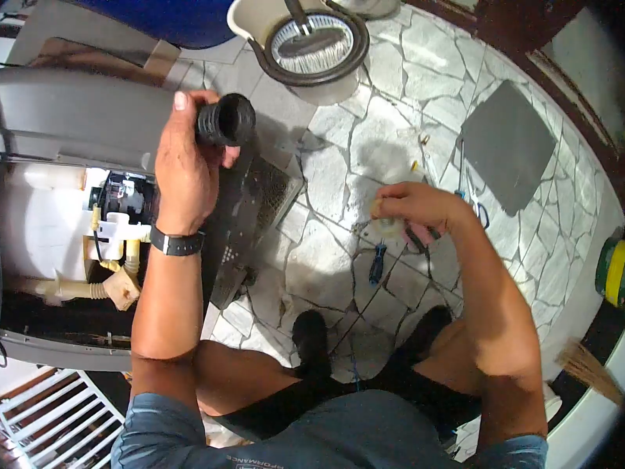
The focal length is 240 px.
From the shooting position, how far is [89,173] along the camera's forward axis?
301mm

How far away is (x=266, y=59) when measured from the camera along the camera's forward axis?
43.2 centimetres

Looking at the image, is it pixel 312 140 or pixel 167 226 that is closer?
pixel 167 226

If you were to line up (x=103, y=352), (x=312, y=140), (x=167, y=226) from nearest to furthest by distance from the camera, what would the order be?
1. (x=167, y=226)
2. (x=103, y=352)
3. (x=312, y=140)

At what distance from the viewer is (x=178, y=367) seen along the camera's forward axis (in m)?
0.270

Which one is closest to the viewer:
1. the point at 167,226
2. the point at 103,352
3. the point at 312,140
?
the point at 167,226

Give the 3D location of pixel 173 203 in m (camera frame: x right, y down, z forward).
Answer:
(-0.127, -0.028, 0.193)

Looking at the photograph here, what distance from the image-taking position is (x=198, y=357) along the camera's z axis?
31.7 centimetres

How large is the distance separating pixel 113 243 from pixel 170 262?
22.6cm

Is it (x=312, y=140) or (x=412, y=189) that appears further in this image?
(x=312, y=140)

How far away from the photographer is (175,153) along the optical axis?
16.6 centimetres

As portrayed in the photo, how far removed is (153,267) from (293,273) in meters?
0.504

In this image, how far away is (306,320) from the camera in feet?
2.365

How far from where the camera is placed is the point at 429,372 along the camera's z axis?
14.12 inches

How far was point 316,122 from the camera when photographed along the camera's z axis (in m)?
0.632

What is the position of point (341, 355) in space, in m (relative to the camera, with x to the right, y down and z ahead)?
(0.098, 0.391, 0.710)

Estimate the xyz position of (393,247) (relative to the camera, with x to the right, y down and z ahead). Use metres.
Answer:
(0.225, 0.037, 0.637)

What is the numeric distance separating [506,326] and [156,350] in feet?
1.415

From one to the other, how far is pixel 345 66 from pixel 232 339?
902mm

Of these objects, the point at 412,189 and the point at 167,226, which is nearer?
the point at 167,226

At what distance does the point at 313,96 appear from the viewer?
608mm

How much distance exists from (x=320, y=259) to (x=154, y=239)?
1.684 feet

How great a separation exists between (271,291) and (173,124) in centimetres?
63.5
